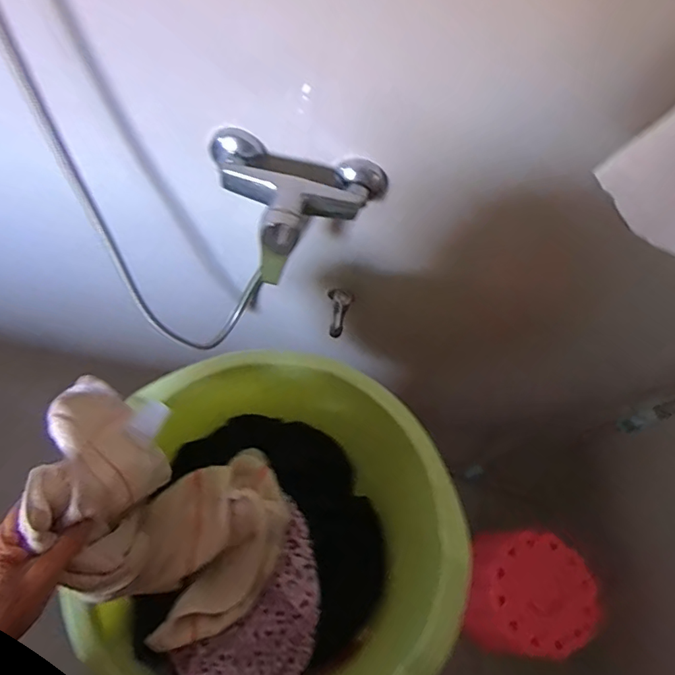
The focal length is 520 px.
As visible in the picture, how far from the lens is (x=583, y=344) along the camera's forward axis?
3.543ft

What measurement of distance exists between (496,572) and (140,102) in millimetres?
1048

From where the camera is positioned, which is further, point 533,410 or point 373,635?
point 533,410

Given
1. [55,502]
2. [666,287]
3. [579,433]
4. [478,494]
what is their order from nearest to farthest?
[55,502] → [666,287] → [579,433] → [478,494]

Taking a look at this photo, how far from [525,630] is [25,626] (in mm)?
935

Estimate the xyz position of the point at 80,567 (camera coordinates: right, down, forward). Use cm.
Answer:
(-23.5, 21.0, 47.4)

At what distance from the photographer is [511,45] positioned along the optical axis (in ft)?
2.905

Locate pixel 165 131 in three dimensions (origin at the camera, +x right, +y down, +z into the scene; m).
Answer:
(-0.237, -0.285, 0.716)

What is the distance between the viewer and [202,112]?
0.734 metres

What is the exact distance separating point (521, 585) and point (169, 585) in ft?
2.506

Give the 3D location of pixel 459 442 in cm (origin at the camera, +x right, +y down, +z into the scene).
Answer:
(30.9, 26.7, 131.5)

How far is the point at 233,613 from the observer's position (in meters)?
0.583

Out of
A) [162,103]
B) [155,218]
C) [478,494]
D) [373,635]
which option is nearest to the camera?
[373,635]

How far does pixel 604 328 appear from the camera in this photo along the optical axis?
1.043 meters

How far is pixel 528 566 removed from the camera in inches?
41.70

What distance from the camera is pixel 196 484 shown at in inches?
24.84

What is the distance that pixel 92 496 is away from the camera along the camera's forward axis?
477 mm

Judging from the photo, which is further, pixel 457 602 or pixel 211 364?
pixel 211 364

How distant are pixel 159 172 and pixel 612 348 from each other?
0.897 metres

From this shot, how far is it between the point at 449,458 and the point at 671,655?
0.673 m

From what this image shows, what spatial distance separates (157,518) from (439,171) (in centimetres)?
78.0

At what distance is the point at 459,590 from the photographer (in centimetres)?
52.1

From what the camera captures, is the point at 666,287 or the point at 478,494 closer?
the point at 666,287
